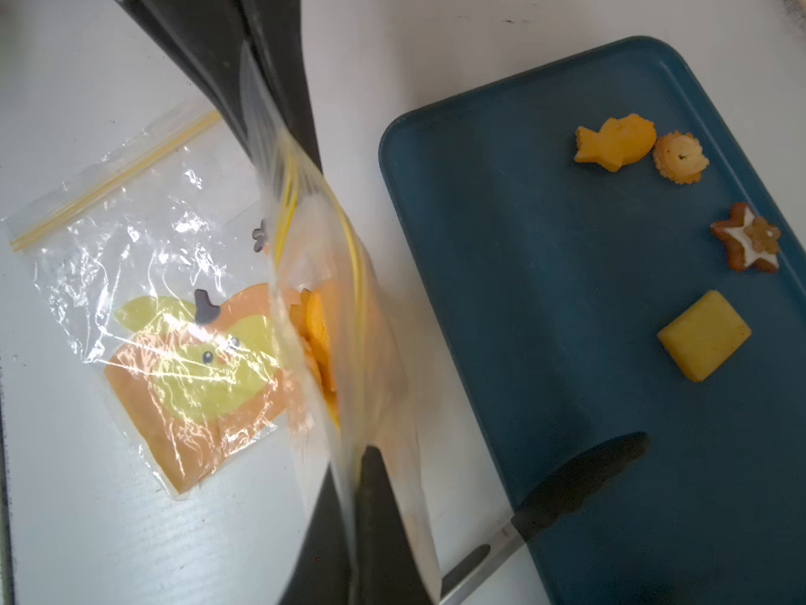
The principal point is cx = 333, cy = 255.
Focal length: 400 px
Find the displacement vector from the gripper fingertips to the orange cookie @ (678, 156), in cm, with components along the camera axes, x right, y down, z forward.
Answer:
25.3, -11.7, 20.8
